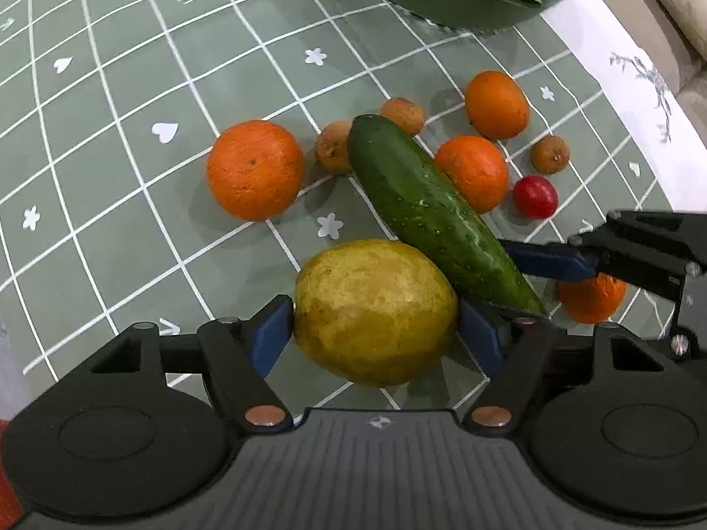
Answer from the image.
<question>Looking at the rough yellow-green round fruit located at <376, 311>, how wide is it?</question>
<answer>6.0 centimeters</answer>
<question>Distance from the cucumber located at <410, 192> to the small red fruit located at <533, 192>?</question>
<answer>9.4 centimeters</answer>
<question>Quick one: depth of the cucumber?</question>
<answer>15.9 centimeters</answer>
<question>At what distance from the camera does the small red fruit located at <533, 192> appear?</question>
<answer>21.3 centimeters</answer>
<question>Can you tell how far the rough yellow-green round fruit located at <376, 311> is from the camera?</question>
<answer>12.7 centimeters</answer>
